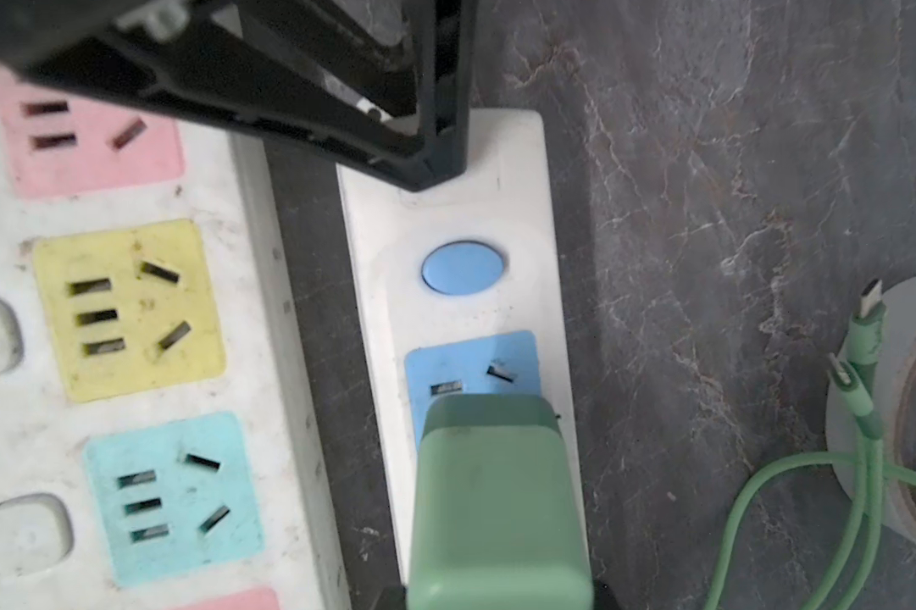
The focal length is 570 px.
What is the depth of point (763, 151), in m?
0.188
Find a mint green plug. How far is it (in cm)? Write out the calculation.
Pixel: (502, 561)
Edges: (409, 583), (591, 583)
Apparent size = 591 - 409 = 182 px
Physical size: about 2.6 cm
Depth = focal length * physical size / apparent size = 570 * 2.6 / 182 = 8.1 cm
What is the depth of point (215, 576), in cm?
13.8
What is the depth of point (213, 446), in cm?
13.4
